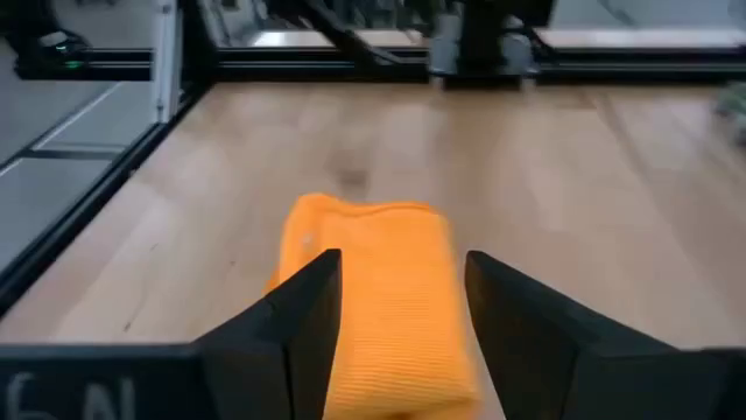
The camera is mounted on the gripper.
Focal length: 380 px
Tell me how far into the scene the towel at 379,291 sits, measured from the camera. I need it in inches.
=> About 9.1 inches.
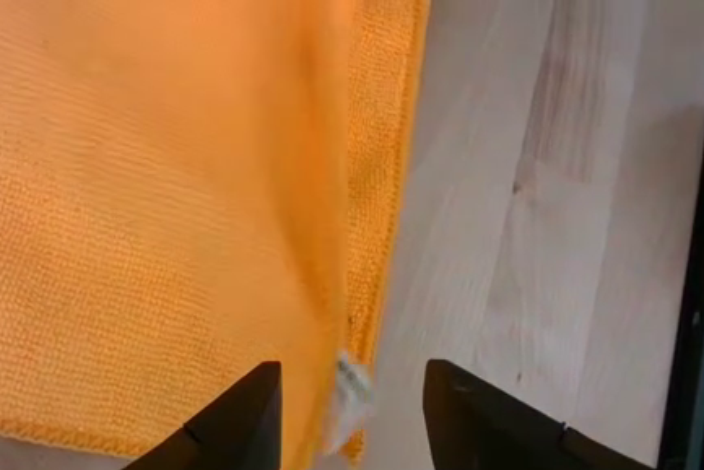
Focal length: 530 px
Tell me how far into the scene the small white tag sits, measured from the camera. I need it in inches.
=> About 6.4 inches.
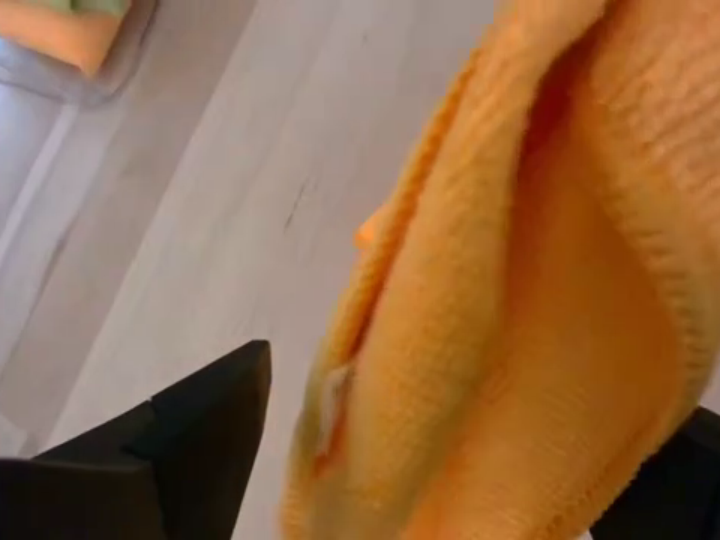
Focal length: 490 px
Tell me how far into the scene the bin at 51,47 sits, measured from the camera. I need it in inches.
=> About 10.6 inches.
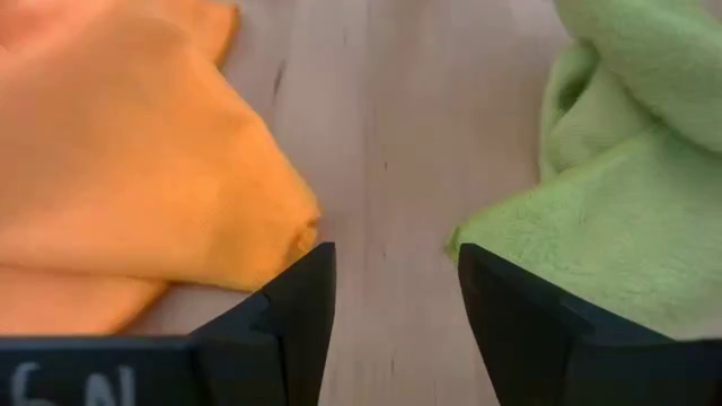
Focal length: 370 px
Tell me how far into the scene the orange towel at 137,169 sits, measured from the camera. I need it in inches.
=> About 6.3 inches.
